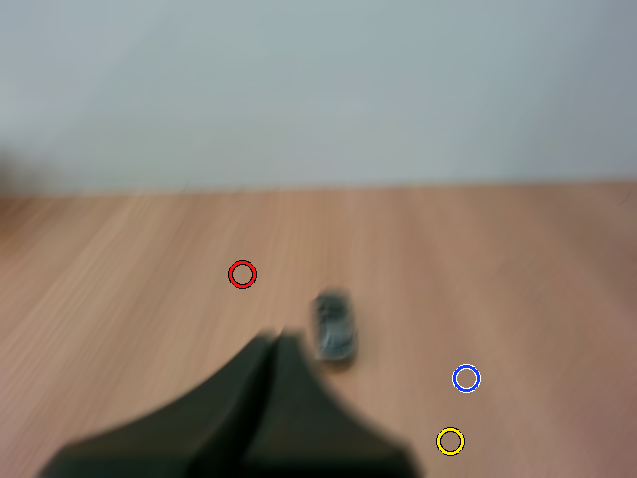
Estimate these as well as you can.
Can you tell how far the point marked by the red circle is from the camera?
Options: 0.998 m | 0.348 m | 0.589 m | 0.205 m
0.348 m
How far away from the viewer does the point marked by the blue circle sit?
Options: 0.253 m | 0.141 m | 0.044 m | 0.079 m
0.253 m
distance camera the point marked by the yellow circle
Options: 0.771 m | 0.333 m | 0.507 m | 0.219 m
0.219 m
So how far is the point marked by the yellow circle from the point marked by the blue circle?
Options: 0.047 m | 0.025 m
0.047 m
